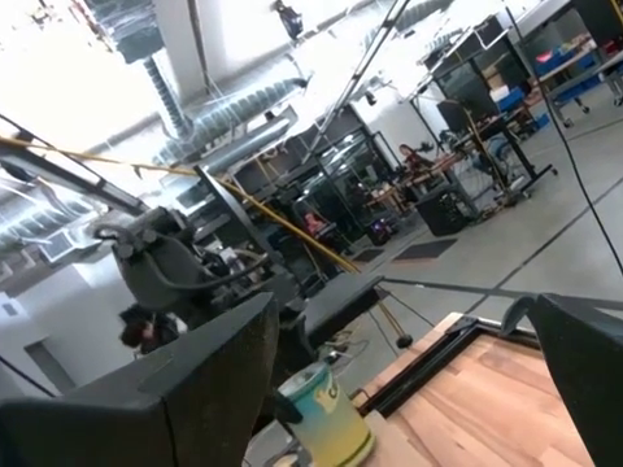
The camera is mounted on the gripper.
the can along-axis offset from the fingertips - 23 cm.
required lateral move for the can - Left.
